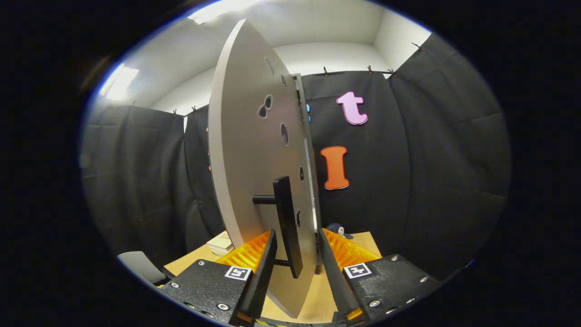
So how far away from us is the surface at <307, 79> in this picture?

~40.8 inches.

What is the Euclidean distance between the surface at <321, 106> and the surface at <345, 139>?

~13.4 inches.

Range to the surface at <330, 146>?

~41.2 inches.

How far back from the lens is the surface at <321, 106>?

~40.7 inches.

